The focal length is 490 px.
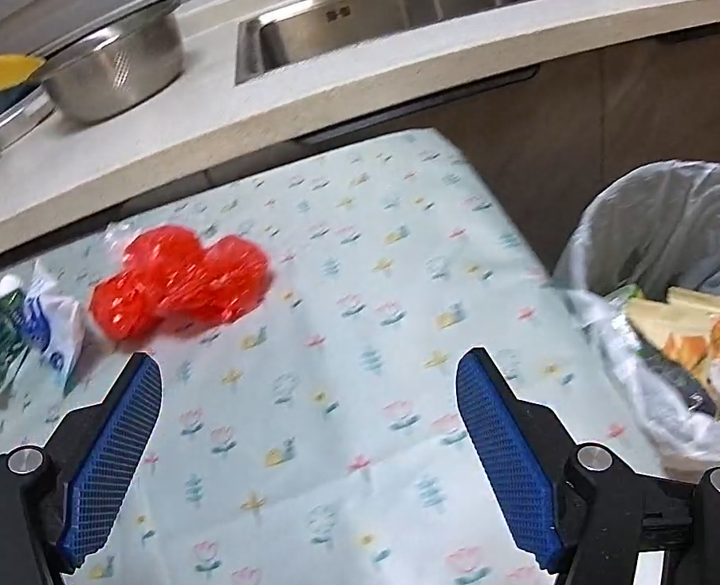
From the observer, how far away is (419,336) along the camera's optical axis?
1.019 feet

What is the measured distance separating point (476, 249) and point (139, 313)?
0.25 meters

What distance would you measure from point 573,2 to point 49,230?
71.4 centimetres

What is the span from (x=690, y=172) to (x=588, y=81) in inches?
10.06

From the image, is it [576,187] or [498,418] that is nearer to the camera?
[498,418]

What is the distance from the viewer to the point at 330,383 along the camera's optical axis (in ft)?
0.99

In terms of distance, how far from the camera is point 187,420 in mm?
307

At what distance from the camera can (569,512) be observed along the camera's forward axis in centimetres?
7.2

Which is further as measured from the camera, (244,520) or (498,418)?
(244,520)

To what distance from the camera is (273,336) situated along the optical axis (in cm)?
34.1

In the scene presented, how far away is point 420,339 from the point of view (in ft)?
1.01

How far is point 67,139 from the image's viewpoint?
2.042 ft

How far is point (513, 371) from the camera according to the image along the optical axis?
274mm

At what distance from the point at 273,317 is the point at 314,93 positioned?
250 mm

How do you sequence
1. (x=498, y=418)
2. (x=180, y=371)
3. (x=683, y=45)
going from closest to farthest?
(x=498, y=418), (x=180, y=371), (x=683, y=45)

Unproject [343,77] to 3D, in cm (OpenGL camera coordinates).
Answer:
(-1.5, 22.4, -48.4)

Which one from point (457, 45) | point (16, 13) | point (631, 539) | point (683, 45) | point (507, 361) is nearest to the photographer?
point (631, 539)

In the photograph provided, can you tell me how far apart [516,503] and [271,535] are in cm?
19.3

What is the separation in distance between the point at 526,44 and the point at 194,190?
0.41m

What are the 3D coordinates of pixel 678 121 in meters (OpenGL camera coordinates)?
(0.493, 0.238, -0.604)

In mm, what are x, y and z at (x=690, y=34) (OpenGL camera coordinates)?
(476, 334, -505)

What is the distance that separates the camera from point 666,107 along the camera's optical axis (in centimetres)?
58.4

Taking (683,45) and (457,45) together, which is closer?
(457,45)
